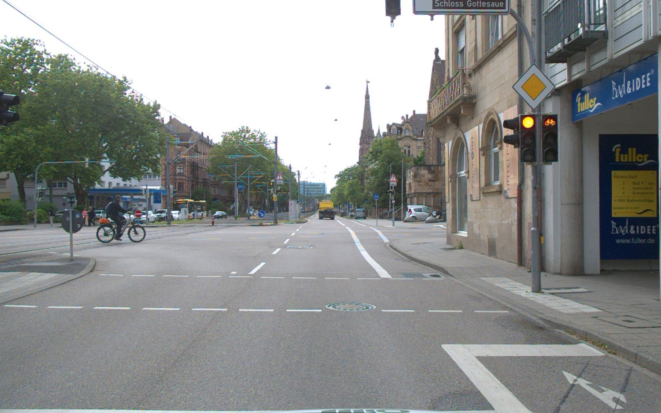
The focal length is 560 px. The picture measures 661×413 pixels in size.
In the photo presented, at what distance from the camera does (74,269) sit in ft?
40.3

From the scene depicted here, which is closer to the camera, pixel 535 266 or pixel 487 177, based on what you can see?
pixel 535 266

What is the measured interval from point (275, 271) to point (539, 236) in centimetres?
620

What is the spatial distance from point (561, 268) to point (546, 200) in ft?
4.96

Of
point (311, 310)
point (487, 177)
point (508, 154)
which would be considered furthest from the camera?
point (487, 177)

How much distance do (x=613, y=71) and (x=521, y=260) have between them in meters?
4.66

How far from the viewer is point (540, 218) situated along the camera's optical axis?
499 inches

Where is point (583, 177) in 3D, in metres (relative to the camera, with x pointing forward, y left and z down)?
(12.13, -5.40, -0.54)

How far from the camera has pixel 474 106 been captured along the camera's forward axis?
17.9 m

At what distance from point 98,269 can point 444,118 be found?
13.1 m

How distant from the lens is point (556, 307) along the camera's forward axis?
331 inches

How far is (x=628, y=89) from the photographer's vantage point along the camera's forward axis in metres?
9.93

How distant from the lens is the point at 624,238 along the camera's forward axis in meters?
12.4

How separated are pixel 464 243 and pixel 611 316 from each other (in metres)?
11.8

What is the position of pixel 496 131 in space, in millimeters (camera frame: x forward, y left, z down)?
(16579, -4783, -2021)

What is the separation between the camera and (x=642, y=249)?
12.4 meters

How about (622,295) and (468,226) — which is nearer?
(622,295)

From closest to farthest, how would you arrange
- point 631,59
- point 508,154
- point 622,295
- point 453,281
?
point 622,295 → point 631,59 → point 453,281 → point 508,154

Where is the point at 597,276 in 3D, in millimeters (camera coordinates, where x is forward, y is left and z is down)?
(11664, -5494, 1469)

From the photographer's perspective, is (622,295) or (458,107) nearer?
(622,295)

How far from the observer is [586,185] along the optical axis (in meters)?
12.3

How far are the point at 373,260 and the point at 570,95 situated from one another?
7343mm

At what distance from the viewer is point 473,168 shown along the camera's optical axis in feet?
59.1
